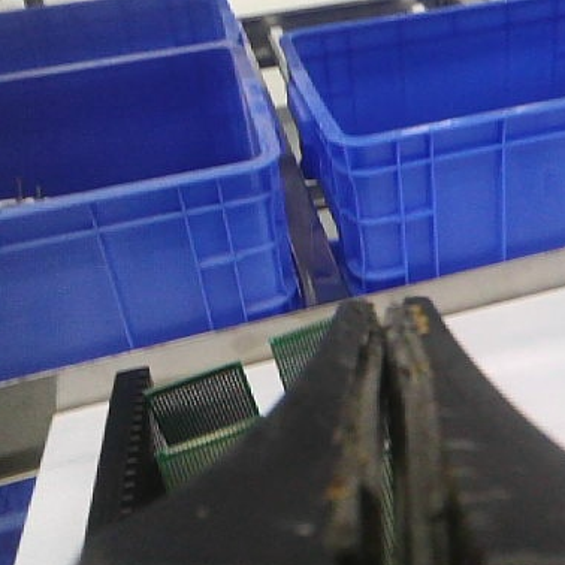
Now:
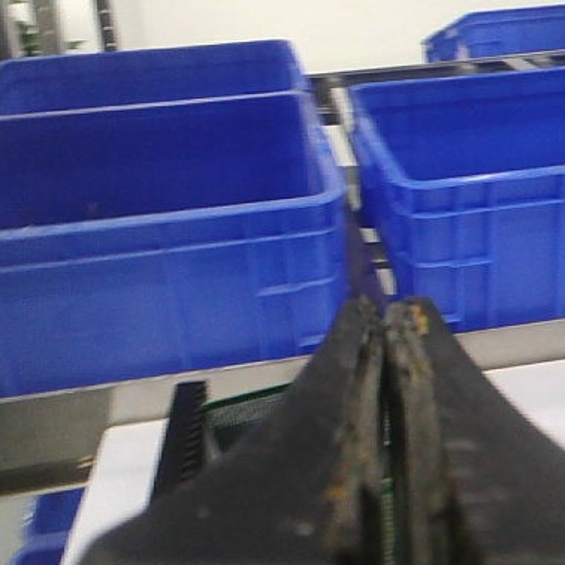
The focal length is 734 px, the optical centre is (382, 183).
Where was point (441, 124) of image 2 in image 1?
[380, 68]
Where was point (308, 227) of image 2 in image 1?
[247, 193]
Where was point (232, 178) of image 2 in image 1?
[168, 138]
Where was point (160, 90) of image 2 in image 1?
[85, 46]
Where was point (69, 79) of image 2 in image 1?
out of view
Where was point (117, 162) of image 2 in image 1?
[43, 130]
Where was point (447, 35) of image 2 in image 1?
out of view
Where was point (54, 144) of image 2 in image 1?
out of view
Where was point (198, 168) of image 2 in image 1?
[130, 130]
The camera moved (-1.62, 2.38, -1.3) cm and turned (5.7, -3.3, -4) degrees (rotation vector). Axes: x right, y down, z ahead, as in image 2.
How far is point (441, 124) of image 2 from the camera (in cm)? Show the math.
Match in image 1: (380, 68)
Lens distortion: small
Without the rotation = (380, 68) rotated by (-5.7, 3.3, 4) degrees = (428, 143)
Shift in y = 143 - 124 = 19 px
Pixels from centre = 143 - 183 = -40 px
Depth = (focal length * move down - pixels from centre * move ahead) / shift = (734 * 2.38 - (-40) * (-1.3)) / 19 = (1746.92 - 52) / 19 = 1694.92 / 19 = 89.2 cm
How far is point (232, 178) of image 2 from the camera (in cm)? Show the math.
Match in image 1: (168, 138)
Lens distortion: small
Without the rotation = (168, 138) rotated by (-5.7, 3.3, 4) degrees = (215, 198)
Shift in y = 198 - 178 = 20 px
Pixels from centre = 198 - 183 = 15 px
Depth = (focal length * move down - pixels from centre * move ahead) / shift = (734 * 2.38 - 15 * (-1.3)) / 20 = (1746.92 - (-19.5)) / 20 = 1766.42 / 20 = 88.3 cm
